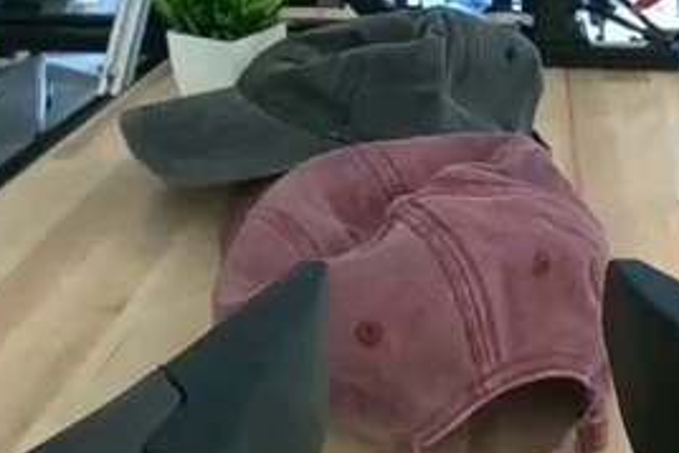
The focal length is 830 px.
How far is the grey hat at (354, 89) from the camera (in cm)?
50.3
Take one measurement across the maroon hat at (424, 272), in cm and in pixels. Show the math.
Physical size ≈ 16.3 cm
Opposite edges: (299, 167), (607, 425)
Size in the image = √((607 - 299)² + (425 - 167)²) = 402 px
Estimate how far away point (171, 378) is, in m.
0.074
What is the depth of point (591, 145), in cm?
58.4
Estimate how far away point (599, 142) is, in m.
0.589
